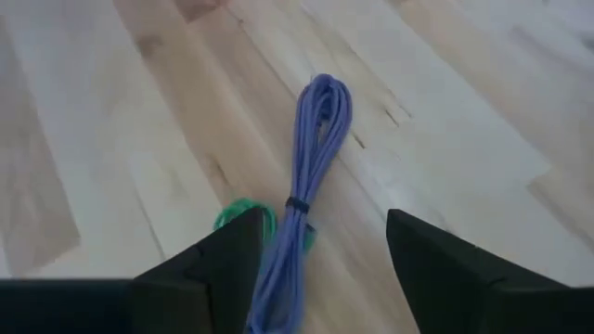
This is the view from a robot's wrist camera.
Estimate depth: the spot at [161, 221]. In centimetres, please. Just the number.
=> 18.4
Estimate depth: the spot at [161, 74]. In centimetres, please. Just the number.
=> 21.9
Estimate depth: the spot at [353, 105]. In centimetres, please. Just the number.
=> 19.4
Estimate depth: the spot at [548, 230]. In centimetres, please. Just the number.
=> 15.8
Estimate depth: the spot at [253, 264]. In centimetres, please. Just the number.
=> 9.2
